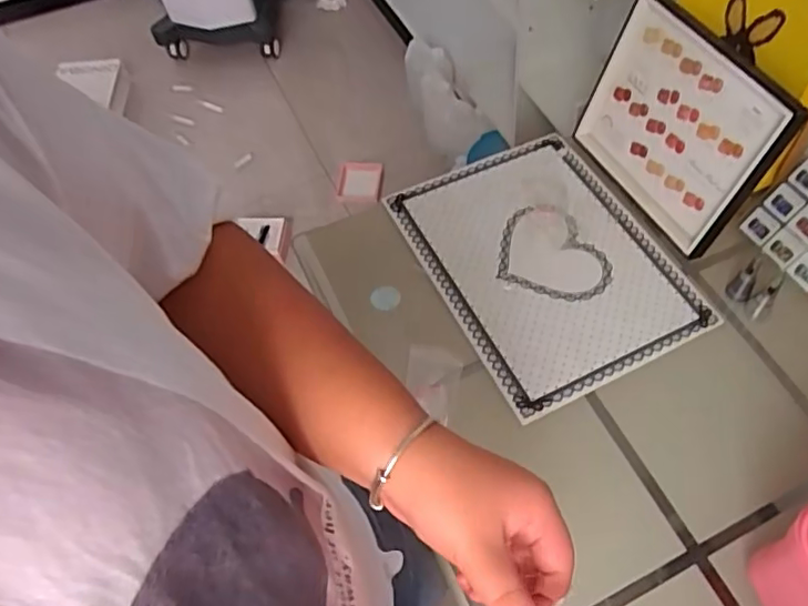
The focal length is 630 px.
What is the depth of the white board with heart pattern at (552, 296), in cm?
84.4
